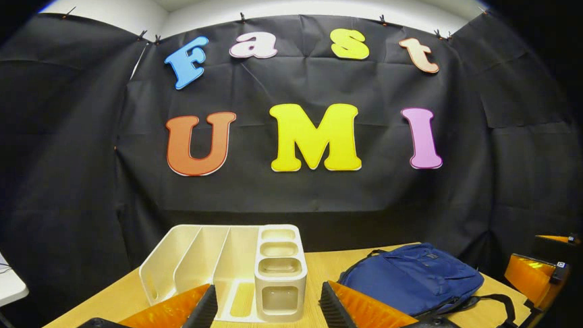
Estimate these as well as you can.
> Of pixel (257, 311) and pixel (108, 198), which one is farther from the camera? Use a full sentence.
Comparing how far pixel (108, 198) and pixel (257, 311) are from the camera, the farther is pixel (108, 198).
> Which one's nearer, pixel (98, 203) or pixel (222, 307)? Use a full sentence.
From the camera's viewpoint, the closer of pixel (98, 203) and pixel (222, 307) is pixel (222, 307).
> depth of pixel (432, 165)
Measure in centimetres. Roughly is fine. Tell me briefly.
The distance between the lens and pixel (432, 165) is 75 centimetres.
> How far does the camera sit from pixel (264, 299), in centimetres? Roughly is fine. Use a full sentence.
As far as I can tell, pixel (264, 299) is 31 centimetres from the camera.
